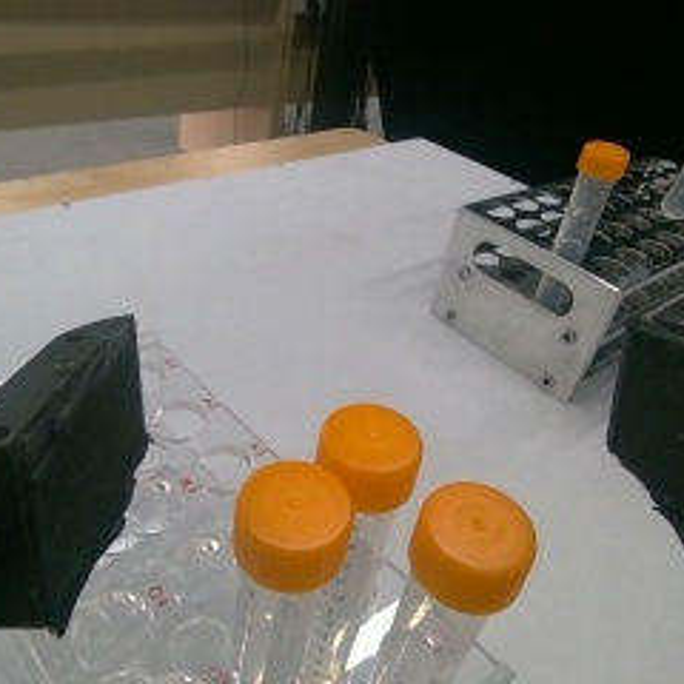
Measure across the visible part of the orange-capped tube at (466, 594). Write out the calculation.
Physical size ≈ 1.6 cm
Edge pixels: (411, 579), (507, 606)
Size in the image = √((507 - 411)² + (606 - 579)²) = 100 px
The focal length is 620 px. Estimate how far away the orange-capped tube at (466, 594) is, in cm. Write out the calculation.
Distance = focal length · physical size / size in the image = 620 · 1.6 / 100 = 9.9 cm
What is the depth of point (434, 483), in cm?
27.8
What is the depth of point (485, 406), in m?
0.33
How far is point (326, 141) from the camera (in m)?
0.69
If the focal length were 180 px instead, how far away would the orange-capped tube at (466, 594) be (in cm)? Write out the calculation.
Distance = focal length · physical size / size in the image = 180 · 1.6 / 100 = 2.9 cm
